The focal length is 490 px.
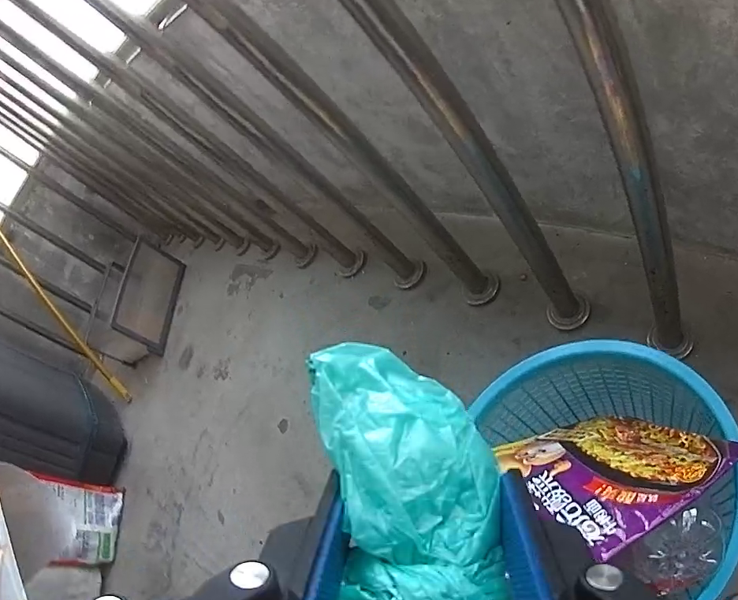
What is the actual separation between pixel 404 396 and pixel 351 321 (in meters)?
0.757

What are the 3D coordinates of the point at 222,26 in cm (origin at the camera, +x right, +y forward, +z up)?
(-13.6, 37.6, 25.1)

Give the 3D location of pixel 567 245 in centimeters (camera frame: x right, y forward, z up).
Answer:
(28.7, 66.8, 8.6)

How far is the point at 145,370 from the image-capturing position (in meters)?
1.317

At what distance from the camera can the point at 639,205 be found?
1.054ft

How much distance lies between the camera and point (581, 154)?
1.700 ft

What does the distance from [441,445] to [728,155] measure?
0.465 m

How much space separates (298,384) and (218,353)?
1.038ft

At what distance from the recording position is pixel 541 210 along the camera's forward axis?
0.682 m

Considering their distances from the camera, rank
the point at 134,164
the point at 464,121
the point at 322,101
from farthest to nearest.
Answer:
1. the point at 134,164
2. the point at 322,101
3. the point at 464,121

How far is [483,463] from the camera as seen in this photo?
0.342ft

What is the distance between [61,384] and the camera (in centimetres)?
113.4

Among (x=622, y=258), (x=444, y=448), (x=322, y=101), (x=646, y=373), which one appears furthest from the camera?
(x=622, y=258)

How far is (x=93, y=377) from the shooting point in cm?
154.7

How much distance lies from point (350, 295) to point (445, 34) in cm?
53.1

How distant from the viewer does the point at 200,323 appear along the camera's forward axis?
47.84 inches

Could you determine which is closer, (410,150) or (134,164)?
(410,150)

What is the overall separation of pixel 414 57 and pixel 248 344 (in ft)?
2.657

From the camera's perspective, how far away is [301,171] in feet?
2.071

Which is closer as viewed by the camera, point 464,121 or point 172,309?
point 464,121

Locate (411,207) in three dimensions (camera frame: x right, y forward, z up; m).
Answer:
(0.049, 0.574, 0.111)

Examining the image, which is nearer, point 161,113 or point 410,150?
point 161,113

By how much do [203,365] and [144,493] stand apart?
0.360 m
